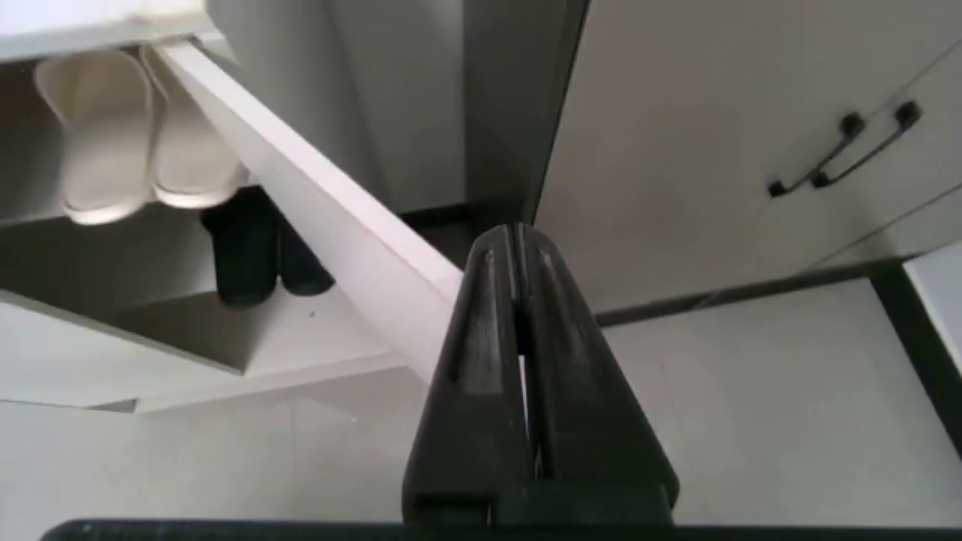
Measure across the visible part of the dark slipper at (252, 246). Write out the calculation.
Physical span: about 8.2 cm
Edge pixels: (214, 255), (277, 241)
Span in pixels = sqrt((277 - 214)^2 + (255 - 241)^2) = 65 px
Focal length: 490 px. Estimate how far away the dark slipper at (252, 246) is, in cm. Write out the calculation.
Depth = focal length * physical span / span in pixels = 490 * 8.2 / 65 = 61.8 cm
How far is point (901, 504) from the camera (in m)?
0.955
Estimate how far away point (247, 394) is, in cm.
93.7
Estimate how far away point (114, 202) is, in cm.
41.6
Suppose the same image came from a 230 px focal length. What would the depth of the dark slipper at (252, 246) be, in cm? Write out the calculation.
Depth = focal length * physical span / span in pixels = 230 * 8.2 / 65 = 29.0 cm
